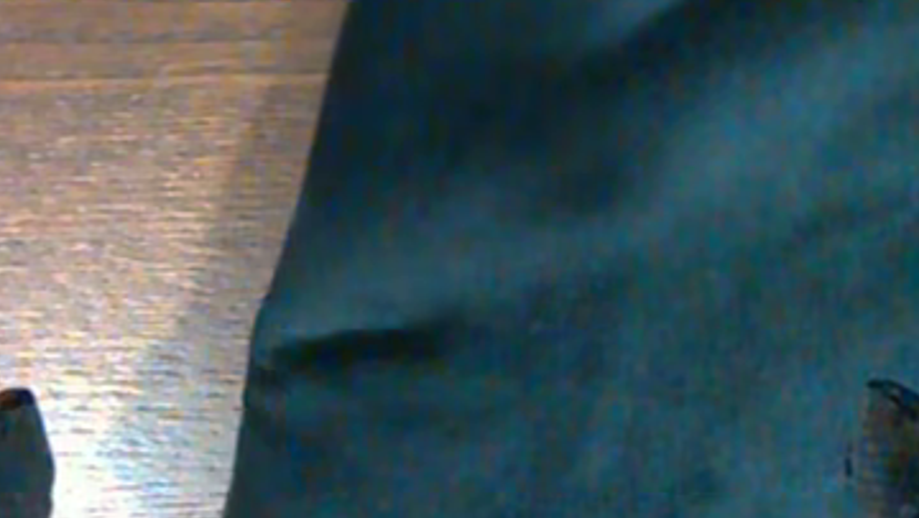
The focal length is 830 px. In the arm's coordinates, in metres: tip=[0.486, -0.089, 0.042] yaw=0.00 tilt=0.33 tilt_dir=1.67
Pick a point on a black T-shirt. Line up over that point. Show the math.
Black T-shirt: at (723, 177)
Going straight down, the gripper lands at: (461, 296)
Error right in the picture ≈ 0.043 m
Error up in the picture ≈ 0.022 m
Picture right, in the arm's axes = (cos(yaw), sin(yaw)) = (cos(0.00), sin(0.00)) = (1.000, 0.000)
Picture up, in the arm's axes = (-sin(yaw), cos(yaw)) = (0.000, 1.000)
Move = error right × picture right + error up × picture up = 0.043 × (1.000, 0.000) + 0.022 × (0.000, 1.000) = (0.043, 0.022) m
New position = tip + move = (0.486, -0.089) + (0.043, 0.022) = (0.529, -0.067) m
Length of the move = √(0.043² + 0.022²) = 0.048 m
Lined up already (within 0.02 m)? 0.048 ≥ 0.02, so no
